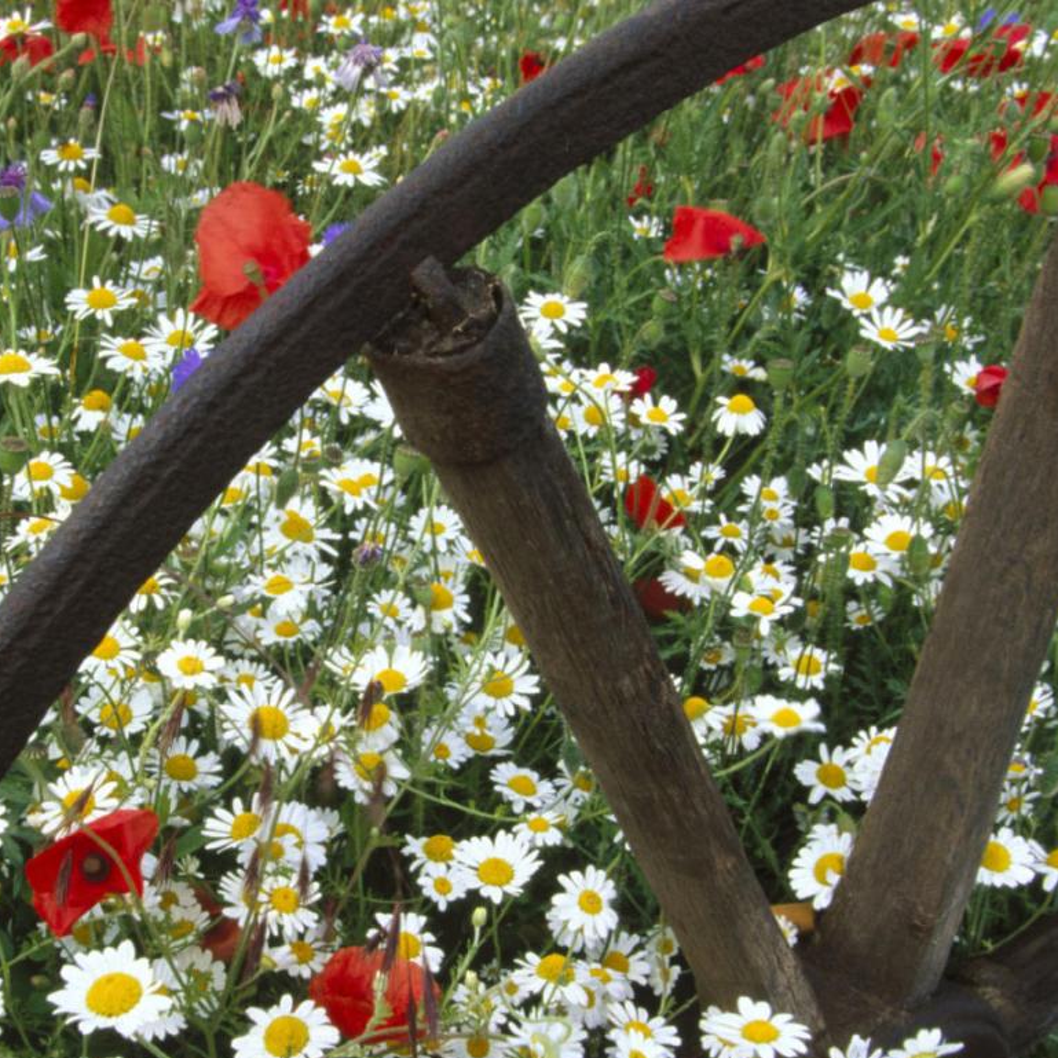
Looking at the white daisy flower at pixel x=112, y=992, how wide is it? [cm] No need to be exact. Reply in plain English.
Side to side, the width of the white daisy flower at pixel x=112, y=992 is about 4 centimeters.

How long is the wooden plank at pixel x=582, y=622, as best you can tell? [cm] No need to be exact. Reply in plain English.
In real life, the wooden plank at pixel x=582, y=622 is about 23 centimeters long.

camera to the white daisy flower at pixel x=112, y=992 distance pls
[cm] No need to be exact. Reply in plain English.
The distance between the lens and the white daisy flower at pixel x=112, y=992 is 61 centimeters.

